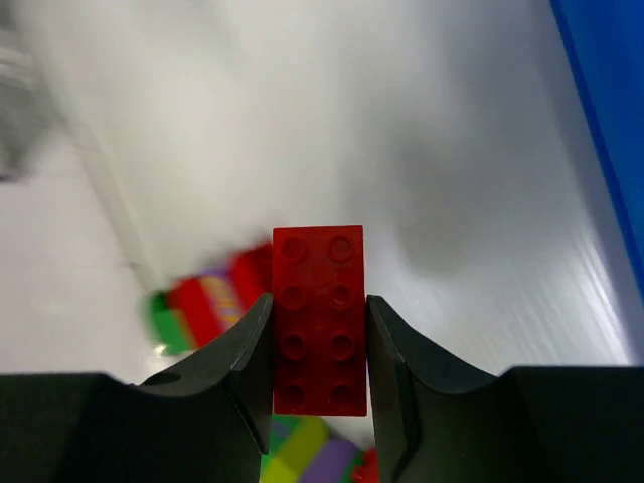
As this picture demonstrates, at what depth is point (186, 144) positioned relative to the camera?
0.942 ft

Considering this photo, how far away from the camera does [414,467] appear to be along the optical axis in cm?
7.1

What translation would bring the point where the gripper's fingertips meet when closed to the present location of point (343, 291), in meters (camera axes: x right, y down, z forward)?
(0.007, -0.007, -0.018)

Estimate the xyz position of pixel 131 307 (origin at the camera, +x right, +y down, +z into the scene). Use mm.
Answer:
(-180, 55, 357)

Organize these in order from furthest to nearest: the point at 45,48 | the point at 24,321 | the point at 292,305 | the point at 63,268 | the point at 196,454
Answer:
the point at 24,321, the point at 63,268, the point at 45,48, the point at 292,305, the point at 196,454

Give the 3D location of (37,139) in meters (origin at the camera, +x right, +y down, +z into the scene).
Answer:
(-0.272, -0.100, 0.364)

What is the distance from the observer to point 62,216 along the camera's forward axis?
38.3cm

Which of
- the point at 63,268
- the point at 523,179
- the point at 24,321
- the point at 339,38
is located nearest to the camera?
the point at 523,179

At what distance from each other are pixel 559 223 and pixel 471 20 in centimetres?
10.2

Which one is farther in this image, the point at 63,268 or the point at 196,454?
the point at 63,268

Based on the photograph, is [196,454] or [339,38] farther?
[339,38]

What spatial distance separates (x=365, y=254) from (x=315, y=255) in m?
0.103

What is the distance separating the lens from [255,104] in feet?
0.819

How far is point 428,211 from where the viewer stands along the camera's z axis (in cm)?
20.9

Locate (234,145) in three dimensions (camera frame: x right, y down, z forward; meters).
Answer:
(-0.063, -0.068, 0.265)

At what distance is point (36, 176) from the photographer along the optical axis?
0.393m

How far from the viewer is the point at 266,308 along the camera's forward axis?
12.4cm

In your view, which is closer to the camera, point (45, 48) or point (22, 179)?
point (45, 48)

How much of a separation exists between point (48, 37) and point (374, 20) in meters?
0.307

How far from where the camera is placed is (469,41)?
0.598 ft

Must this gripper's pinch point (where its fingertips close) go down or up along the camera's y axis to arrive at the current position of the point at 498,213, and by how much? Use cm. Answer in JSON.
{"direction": "up", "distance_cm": 3.7}

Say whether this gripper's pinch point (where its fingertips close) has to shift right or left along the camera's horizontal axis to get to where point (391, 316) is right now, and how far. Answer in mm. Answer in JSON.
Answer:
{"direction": "right", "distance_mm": 21}

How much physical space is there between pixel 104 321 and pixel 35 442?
16.20 inches

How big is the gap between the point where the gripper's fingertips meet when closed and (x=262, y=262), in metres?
0.097

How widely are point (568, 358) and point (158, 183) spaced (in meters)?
0.297

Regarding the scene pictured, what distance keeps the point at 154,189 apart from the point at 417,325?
0.229 meters

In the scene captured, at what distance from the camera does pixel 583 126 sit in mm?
167
